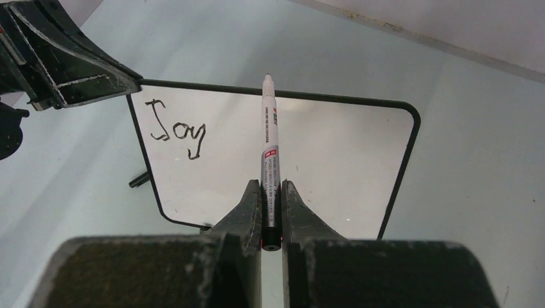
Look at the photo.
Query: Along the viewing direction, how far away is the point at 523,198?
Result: ~36.5 cm
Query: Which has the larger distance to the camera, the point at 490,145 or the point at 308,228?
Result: the point at 490,145
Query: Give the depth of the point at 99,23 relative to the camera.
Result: ~58.6 cm
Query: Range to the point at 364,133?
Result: ~27.5 cm
